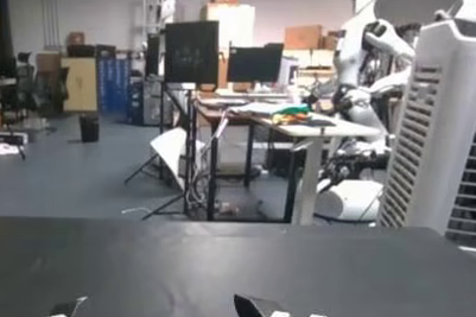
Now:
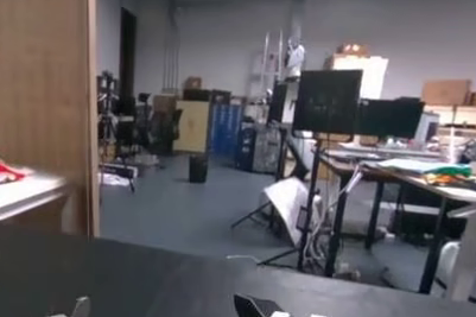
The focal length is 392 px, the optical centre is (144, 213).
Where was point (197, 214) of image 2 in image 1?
[91, 174]
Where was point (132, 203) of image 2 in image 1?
[24, 171]
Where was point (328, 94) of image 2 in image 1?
[191, 45]
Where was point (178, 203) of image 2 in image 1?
[71, 165]
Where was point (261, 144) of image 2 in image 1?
[148, 97]
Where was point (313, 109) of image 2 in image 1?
[180, 61]
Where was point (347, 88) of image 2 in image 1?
[207, 39]
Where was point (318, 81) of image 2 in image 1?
[182, 33]
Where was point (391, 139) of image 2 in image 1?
[258, 84]
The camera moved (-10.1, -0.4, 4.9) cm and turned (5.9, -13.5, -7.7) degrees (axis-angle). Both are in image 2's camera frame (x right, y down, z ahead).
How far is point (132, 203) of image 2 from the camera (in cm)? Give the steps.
Same point in image 1: (24, 171)
Lens distortion: small
With the camera's turn undone = (24, 171) rotated by (-5.9, 13.5, 7.7) degrees = (124, 204)
Disparity in x = 124 - 132 = -8 px, too small to triangulate
Depth ≈ 414.5 cm
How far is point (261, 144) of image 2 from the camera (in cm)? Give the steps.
Same point in image 1: (148, 97)
Lens distortion: small
With the camera's turn undone = (148, 97) rotated by (-5.9, 13.5, 7.7) degrees = (254, 144)
Disparity in x = 254 - 261 = -7 px, too small to triangulate
Depth ≈ 625.6 cm
